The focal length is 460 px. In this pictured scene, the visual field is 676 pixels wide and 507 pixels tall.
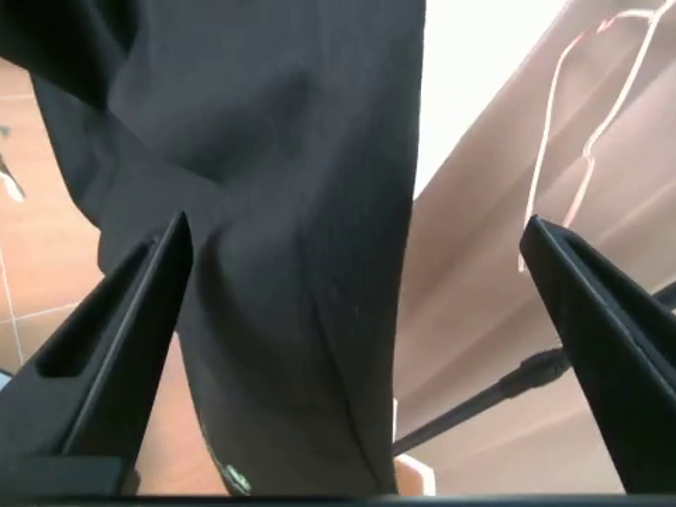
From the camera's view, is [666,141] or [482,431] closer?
[666,141]

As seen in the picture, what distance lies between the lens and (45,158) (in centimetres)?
135.5

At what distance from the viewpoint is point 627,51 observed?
0.592 meters

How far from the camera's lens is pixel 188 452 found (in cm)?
108.3

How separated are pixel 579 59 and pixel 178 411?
3.625 feet

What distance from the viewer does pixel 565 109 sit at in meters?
0.688

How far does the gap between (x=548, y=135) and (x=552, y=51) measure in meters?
0.123

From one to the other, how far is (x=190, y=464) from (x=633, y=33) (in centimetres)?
117.0

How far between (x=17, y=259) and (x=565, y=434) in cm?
134.1

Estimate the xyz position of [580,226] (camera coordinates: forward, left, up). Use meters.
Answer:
(0.729, -0.383, 0.043)

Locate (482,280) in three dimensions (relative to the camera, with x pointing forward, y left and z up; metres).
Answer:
(0.883, -0.275, -0.052)

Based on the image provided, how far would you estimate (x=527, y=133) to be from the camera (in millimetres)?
750

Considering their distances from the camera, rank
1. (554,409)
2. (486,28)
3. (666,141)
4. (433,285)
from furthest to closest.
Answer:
(433,285) > (554,409) > (486,28) > (666,141)

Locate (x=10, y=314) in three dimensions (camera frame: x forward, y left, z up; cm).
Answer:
(109.1, 80.6, -15.1)

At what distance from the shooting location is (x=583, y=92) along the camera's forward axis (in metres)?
0.654

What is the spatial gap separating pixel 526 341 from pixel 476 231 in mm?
223

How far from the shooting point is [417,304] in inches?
41.88

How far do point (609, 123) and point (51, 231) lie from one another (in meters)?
1.326

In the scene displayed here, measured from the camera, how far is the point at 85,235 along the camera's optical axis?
1273mm

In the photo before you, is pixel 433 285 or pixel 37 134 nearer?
pixel 433 285

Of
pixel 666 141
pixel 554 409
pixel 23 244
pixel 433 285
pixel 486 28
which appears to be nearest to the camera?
pixel 666 141

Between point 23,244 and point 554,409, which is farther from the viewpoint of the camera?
point 23,244

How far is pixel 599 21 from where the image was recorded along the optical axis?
0.622 metres
